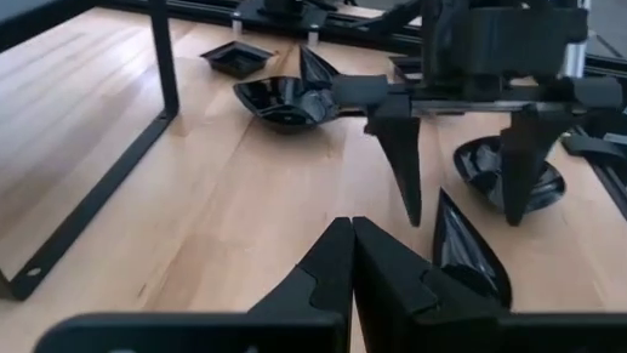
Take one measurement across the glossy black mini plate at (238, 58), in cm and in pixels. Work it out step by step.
Real span ≈ 6.4 cm
Opposite edges: (212, 50), (262, 68)
Apparent span = √((262 − 212)² + (68 − 50)²) = 53 px
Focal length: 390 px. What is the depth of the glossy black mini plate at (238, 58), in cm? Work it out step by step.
Depth = focal length × real span / apparent span = 390 × 6.4 / 53 = 47.1 cm
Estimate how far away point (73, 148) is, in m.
0.321
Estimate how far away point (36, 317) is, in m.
0.210
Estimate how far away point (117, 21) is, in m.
0.537
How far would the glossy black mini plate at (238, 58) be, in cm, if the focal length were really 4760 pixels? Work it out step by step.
Depth = focal length × real span / apparent span = 4760 × 6.4 / 53 = 574.8 cm
